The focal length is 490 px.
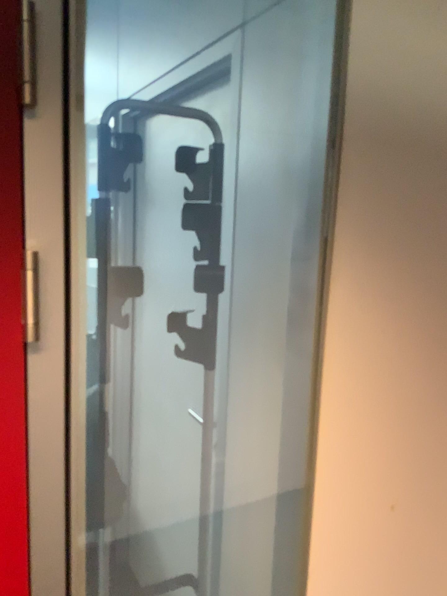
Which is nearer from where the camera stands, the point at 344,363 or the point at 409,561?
the point at 344,363

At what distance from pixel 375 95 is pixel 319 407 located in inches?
23.5

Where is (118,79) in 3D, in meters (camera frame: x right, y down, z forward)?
(-0.42, -0.86, 1.99)

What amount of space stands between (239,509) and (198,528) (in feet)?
1.25

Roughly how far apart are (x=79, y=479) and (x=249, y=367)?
557 millimetres

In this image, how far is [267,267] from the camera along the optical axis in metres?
1.13

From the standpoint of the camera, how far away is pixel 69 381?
27.9 inches

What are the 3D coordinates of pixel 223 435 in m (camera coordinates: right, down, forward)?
(0.00, 0.41, 1.42)

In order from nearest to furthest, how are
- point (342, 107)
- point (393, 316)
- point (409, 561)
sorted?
point (342, 107) → point (393, 316) → point (409, 561)

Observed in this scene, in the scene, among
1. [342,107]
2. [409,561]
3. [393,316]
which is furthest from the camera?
[409,561]

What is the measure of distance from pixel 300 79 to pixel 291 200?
9.7 inches

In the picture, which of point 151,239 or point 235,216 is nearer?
point 235,216

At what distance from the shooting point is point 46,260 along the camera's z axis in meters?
0.66

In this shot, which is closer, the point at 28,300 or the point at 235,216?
the point at 28,300

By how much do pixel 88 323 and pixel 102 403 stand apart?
0.26 meters

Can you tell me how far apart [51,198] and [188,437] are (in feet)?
4.25

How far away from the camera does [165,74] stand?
1698 mm

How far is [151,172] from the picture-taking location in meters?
1.77

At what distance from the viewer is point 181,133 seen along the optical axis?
1716 mm

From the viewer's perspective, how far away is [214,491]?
4.34 feet

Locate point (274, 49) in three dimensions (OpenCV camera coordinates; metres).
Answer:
(0.12, -0.56, 1.13)

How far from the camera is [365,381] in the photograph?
39.6 inches

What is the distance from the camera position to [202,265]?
142cm
